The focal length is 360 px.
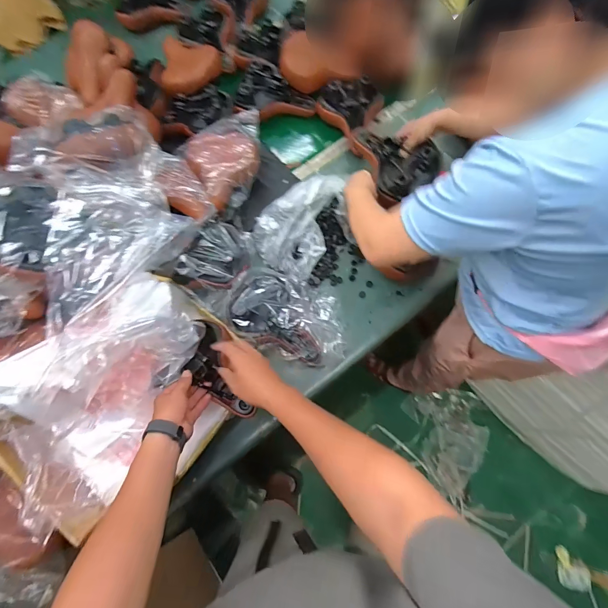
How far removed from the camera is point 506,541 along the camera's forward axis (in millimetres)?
1253

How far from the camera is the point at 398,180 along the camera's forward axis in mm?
904

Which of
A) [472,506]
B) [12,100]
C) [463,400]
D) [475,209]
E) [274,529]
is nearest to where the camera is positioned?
[475,209]

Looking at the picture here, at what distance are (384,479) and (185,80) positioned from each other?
113.8 centimetres

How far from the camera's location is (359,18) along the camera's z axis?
1.098 meters

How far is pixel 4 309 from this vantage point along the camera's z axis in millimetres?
672

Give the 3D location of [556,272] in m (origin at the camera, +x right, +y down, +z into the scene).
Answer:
(0.387, -0.049, 0.557)

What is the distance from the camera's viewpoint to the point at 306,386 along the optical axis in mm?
845

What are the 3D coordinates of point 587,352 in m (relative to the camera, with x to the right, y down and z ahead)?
(0.494, 0.084, 0.634)

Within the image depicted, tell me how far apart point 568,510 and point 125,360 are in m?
1.598

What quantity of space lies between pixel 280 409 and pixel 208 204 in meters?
0.489

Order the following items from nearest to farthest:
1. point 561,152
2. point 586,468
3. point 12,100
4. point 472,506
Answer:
1. point 561,152
2. point 12,100
3. point 586,468
4. point 472,506

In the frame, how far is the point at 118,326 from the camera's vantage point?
59.2 centimetres

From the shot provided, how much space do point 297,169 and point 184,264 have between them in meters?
0.452

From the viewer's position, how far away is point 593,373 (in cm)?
80.4

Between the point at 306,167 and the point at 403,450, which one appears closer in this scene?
the point at 306,167

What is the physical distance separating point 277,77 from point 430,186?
74.6 cm

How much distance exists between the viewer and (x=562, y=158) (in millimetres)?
442

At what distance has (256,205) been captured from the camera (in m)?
1.002

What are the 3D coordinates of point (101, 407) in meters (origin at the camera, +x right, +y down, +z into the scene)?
(-0.419, 0.214, 0.753)

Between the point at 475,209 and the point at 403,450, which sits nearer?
the point at 475,209

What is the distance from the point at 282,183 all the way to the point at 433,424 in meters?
1.075
